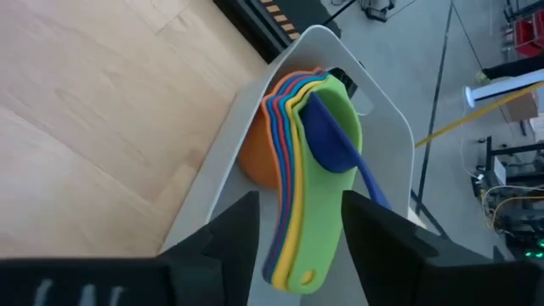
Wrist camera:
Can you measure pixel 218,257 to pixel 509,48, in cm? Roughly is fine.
707 centimetres

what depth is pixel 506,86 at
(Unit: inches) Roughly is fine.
129 inches

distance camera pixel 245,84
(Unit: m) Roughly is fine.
0.23 metres

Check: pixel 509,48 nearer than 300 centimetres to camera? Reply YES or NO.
NO

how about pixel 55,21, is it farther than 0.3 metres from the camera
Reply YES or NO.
NO

